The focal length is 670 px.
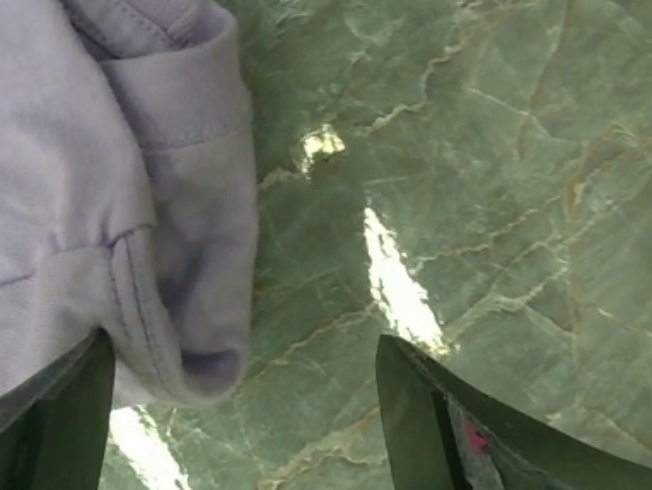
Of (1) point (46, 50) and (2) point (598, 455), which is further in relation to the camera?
(1) point (46, 50)

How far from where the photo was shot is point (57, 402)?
0.333ft

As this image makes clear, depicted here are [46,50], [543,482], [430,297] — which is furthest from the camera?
[430,297]

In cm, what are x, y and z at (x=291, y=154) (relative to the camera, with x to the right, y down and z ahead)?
(-0.9, -2.2, 16.3)

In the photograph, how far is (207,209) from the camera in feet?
0.502

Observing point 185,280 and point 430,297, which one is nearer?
point 185,280

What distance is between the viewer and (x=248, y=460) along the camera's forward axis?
0.178 m

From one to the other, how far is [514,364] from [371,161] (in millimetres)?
67

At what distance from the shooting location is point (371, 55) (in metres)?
0.161

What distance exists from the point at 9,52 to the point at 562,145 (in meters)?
0.133

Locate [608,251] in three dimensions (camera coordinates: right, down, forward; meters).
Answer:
(0.072, 0.002, 0.179)

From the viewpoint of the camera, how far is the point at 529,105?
0.553ft

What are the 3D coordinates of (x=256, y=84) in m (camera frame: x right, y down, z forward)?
(-0.017, -0.038, 0.159)

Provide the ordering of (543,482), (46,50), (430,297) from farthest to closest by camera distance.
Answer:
1. (430,297)
2. (46,50)
3. (543,482)

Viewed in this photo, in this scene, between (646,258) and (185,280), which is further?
(646,258)

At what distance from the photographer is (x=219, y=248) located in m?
0.156

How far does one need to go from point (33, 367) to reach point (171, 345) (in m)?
0.033

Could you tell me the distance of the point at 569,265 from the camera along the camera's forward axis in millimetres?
178

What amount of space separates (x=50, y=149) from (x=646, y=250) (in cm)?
14.9

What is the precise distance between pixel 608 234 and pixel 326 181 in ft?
0.241

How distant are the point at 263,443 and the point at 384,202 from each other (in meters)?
0.072

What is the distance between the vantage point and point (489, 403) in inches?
4.15

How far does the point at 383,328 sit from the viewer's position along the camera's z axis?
17.5 cm
